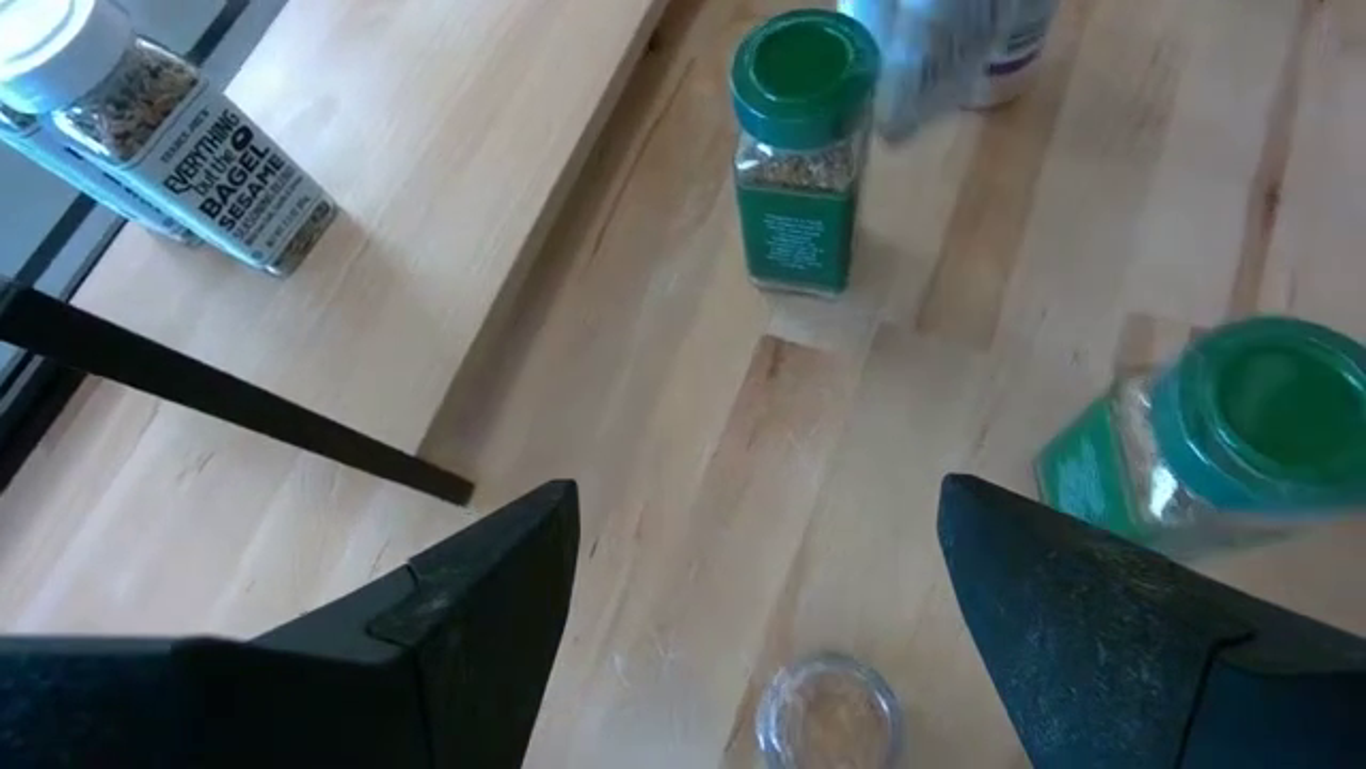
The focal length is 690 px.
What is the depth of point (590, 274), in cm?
31.6
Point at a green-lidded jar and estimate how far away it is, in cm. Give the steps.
Position in the image: (803, 67)
Endpoints: (738, 140), (865, 158)
Apparent size = √((865 − 738)² + (158 − 140)²) = 128 px
True size ≈ 4.0 cm
Distance = focal length × true size ÷ apparent size = 690 × 4.0 ÷ 128 = 21.6 cm
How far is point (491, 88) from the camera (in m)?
0.31
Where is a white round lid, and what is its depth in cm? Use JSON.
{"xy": [65, 35], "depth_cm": 19.4}
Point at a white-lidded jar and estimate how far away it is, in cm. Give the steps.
Position in the image: (124, 97)
Endpoints: (120, 179), (195, 68)
Apparent size = √((195 − 120)² + (179 − 68)²) = 134 px
True size ≈ 4.4 cm
Distance = focal length × true size ÷ apparent size = 690 × 4.4 ÷ 134 = 22.7 cm
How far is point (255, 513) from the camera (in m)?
0.30
